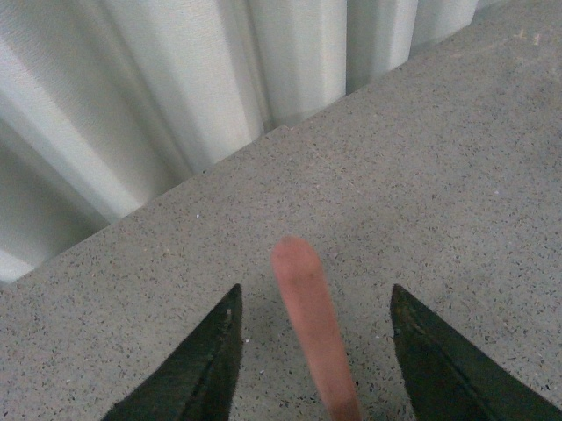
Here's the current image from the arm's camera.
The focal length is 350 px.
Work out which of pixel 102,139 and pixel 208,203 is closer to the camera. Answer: pixel 102,139
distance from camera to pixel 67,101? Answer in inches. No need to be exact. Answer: 10 inches
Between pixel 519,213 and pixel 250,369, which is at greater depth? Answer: pixel 519,213
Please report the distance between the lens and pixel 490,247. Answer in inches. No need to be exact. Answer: 11 inches
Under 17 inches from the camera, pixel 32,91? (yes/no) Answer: yes
